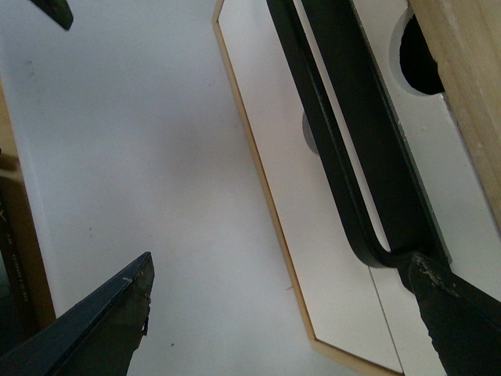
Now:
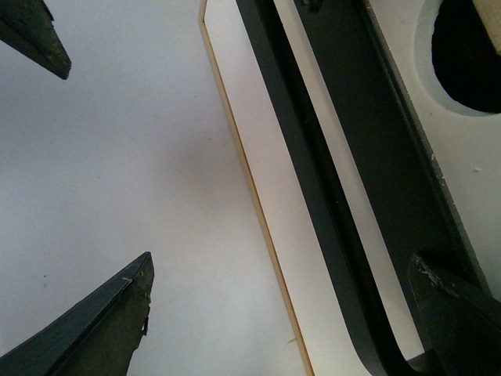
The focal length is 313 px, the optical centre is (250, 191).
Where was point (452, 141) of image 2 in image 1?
[410, 112]
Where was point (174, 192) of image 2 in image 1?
[194, 164]
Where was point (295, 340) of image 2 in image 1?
[292, 287]
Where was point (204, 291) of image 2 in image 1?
[219, 246]
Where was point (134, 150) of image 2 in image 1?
[160, 128]
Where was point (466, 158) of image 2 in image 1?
[418, 122]
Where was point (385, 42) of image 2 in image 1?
[370, 49]
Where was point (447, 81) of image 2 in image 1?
[408, 75]
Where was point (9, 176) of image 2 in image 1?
[58, 146]
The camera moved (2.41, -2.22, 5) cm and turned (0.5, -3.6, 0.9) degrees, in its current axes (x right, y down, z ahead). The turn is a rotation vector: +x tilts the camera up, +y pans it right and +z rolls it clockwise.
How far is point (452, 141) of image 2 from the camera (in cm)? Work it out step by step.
Same point in image 1: (410, 112)
Lens distortion: small
Corrected for the turn = (410, 112) rotated by (-0.5, 3.6, -0.9) degrees = (434, 109)
Disparity in y = 109 - 141 = -32 px
Pixels from centre = 109 - 191 = -82 px
Depth = (focal length * move down - pixels from centre * move ahead) / disparity = (313 * (-2.22) - (-82) * 5) / (-32) = (-694.86 - (-410)) / (-32) = -284.86 / (-32) = 8.9 cm
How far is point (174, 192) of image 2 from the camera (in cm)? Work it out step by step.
Same point in image 1: (194, 164)
Lens distortion: small
Corrected for the turn = (194, 164) rotated by (-0.5, 3.6, -0.9) degrees = (214, 168)
Disparity in x = 214 - 174 = 40 px
Pixels from centre = 214 - 250 = -36 px
Depth = (focal length * move right - pixels from centre * move ahead) / disparity = (313 * 2.41 - (-36) * 5) / 40 = (754.33 - (-180)) / 40 = 934.33 / 40 = 23.4 cm
